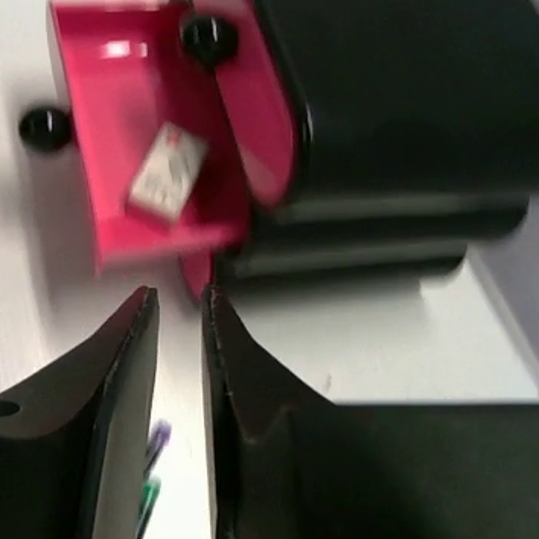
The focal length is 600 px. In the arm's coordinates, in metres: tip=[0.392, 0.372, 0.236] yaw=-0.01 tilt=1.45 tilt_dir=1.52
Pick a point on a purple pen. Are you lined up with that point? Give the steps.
Purple pen: pixel (162, 431)
Going straight down, the gripper lands at: (73, 467)
Offset right in the image ~ 0.048 m
Offset up in the image ~ 0.022 m
Image right, in the arm's axes = (cos(yaw), sin(yaw)) = (cos(-0.01), sin(-0.01)) = (1.000, -0.010)
Image up, in the arm's axes = (-sin(yaw), cos(yaw)) = (0.010, 1.000)
Move = offset right * image right + offset up * image up = 0.048 * (1.000, -0.010) + 0.022 * (0.010, 1.000) = (0.048, 0.022) m
Goal = tip + move = (0.392, 0.372) + (0.048, 0.022) = (0.440, 0.394) m
Length of the move = sqrt(0.048**2 + 0.022**2) = 0.053 m
Lined up (within 0.02 m)? 0.053 >= 0.02, so no
